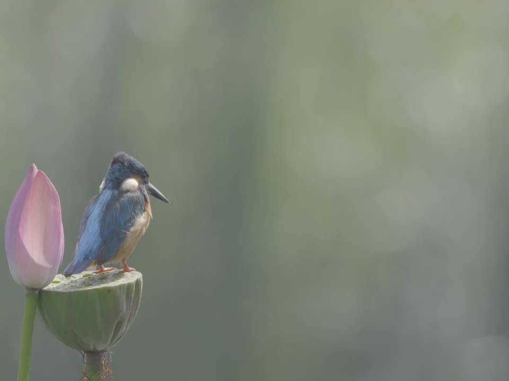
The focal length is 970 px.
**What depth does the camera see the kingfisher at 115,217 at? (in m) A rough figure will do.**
1.03

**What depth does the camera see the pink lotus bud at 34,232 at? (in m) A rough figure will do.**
0.84

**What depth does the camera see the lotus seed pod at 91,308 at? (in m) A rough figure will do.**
0.87

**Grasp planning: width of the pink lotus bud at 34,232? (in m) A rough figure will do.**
0.05

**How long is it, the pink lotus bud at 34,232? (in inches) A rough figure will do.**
4

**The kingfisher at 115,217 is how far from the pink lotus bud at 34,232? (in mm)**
201

